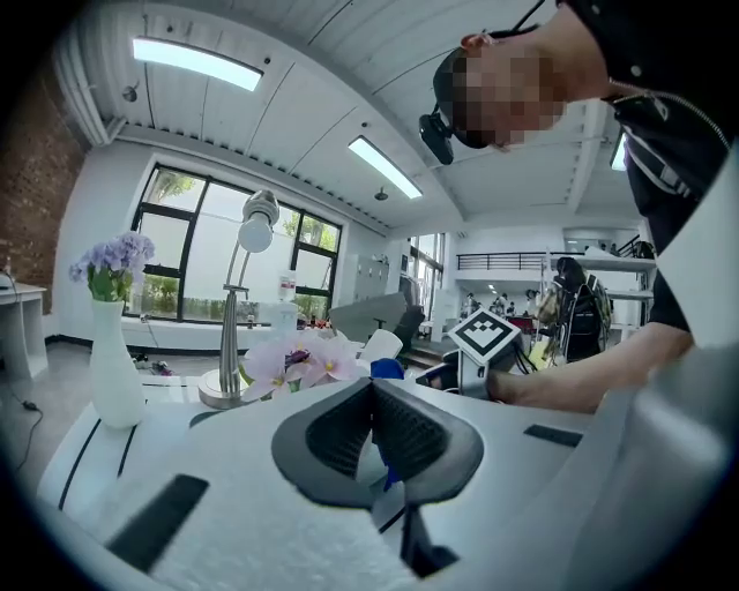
Estimate depth: the spot at pixel 492,187. (Unit: m) Answer in JSON.
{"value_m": 2.03}

Is distance camera to the spot at pixel 312,225 smaller than 2 m? Answer in JSON.
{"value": false}

Assess if the spot at pixel 314,197 is at a larger distance from the camera than the spot at pixel 445,320. Answer in JSON.
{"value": false}

What's the camera's distance to the spot at pixel 383,360? (Unit: m) Answer in JSON.
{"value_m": 0.26}

